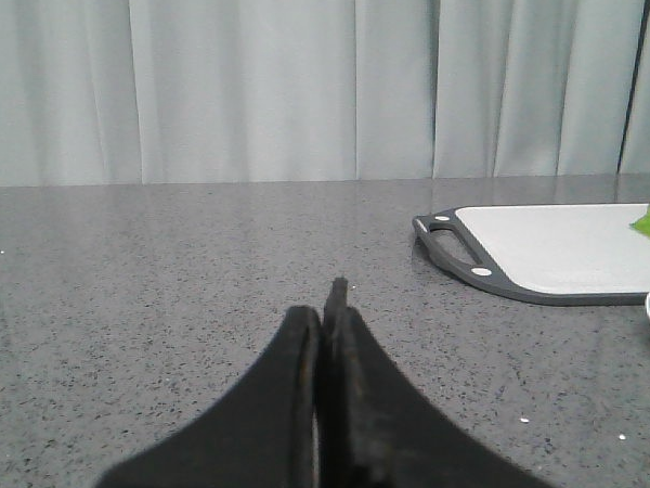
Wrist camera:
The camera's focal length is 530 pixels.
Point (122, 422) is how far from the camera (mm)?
275 mm

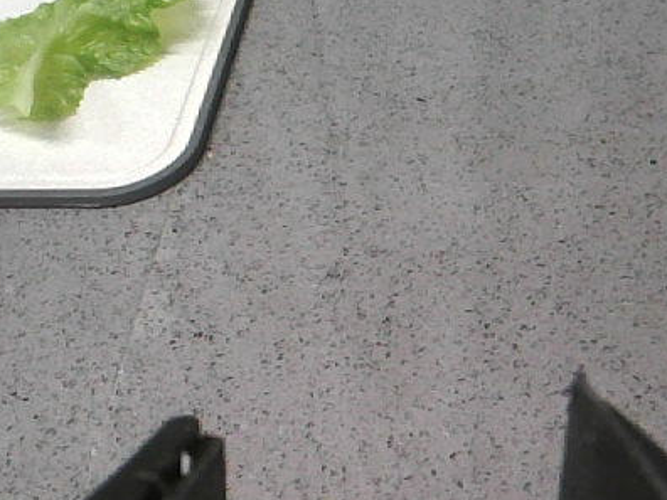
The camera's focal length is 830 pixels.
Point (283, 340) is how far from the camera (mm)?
347 mm

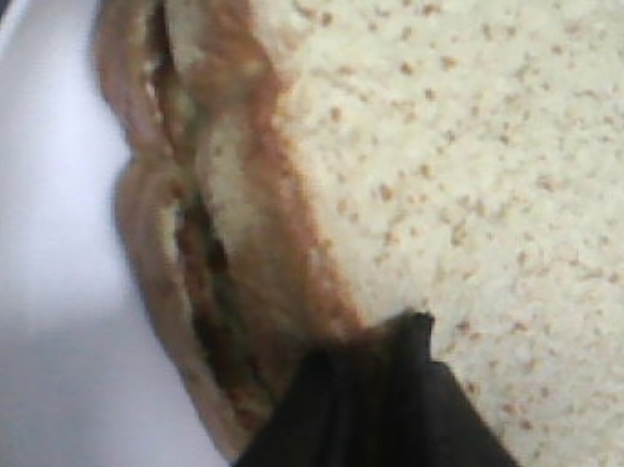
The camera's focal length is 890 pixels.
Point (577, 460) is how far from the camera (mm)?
144 mm

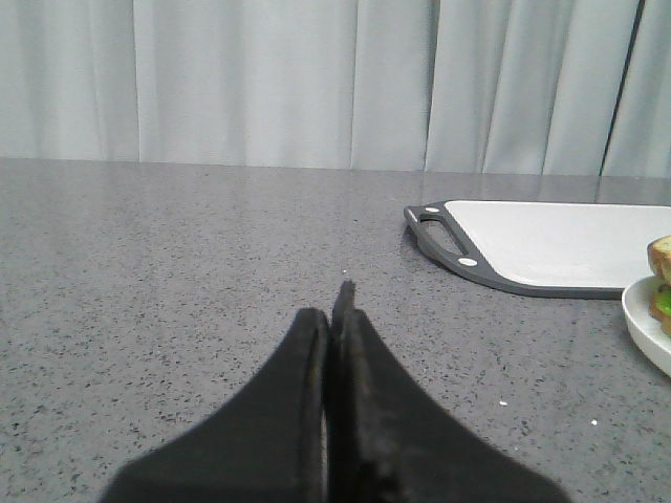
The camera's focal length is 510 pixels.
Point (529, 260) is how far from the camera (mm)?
445 mm

